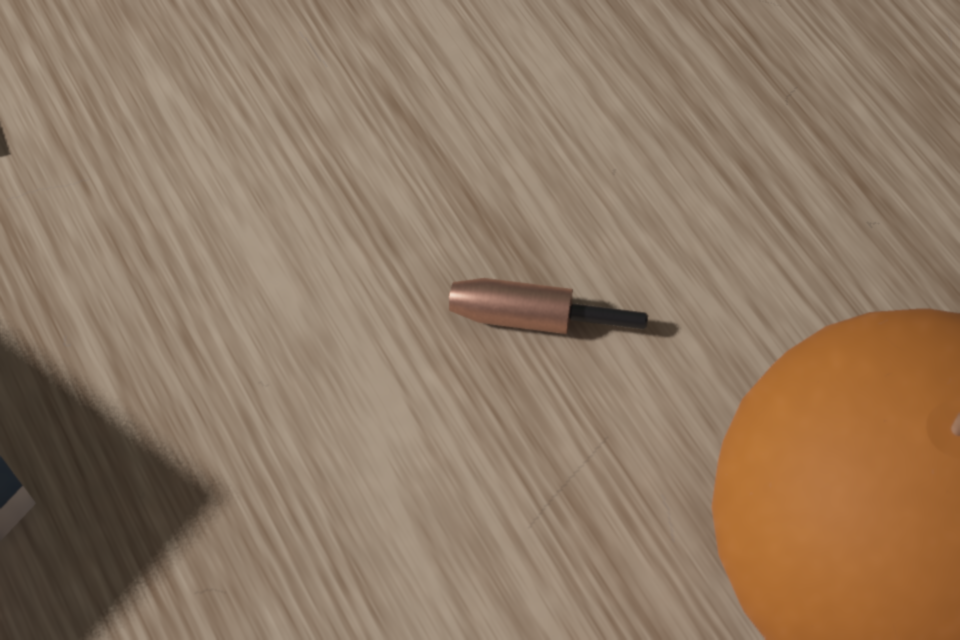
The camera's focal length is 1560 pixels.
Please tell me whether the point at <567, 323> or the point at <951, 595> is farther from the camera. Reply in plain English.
That would be the point at <567, 323>.

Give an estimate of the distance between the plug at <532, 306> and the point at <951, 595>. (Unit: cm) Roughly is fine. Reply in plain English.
roughly 12 centimetres

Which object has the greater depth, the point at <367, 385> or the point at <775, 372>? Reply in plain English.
The point at <367, 385>, I'd say.

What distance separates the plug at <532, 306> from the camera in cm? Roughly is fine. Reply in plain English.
The camera is 35 centimetres from the plug at <532, 306>.

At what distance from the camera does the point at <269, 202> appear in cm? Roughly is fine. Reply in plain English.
Looks like 38 centimetres.

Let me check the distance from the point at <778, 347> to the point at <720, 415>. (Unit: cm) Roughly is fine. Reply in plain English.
Approximately 2 centimetres.

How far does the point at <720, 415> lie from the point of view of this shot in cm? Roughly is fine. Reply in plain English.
Maybe 35 centimetres.

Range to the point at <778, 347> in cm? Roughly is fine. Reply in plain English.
I'd estimate 36 centimetres.

